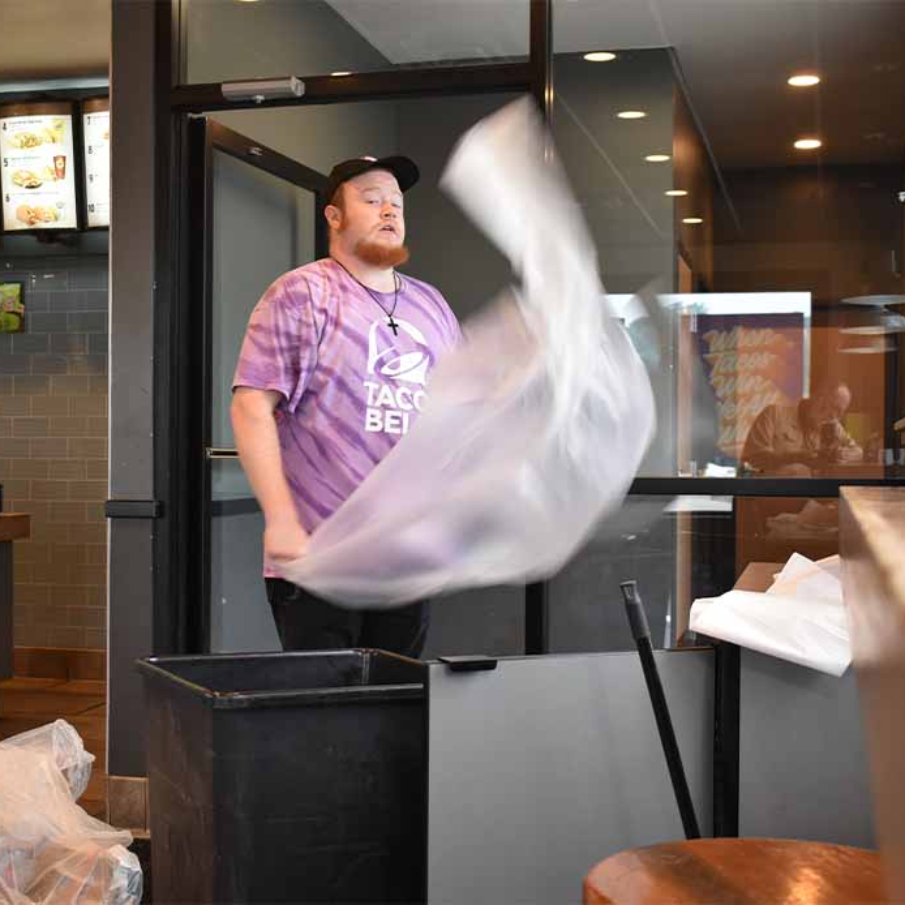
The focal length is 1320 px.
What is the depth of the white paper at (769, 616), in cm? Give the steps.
Endpoints: (688, 621), (849, 620)
Real size: about 19.8 cm
Apparent size = sqrt((849 - 688)^2 + (621 - 620)^2) = 161 px
Depth = focal length * real size / apparent size = 1320 * 19.8 / 161 = 162.3 cm
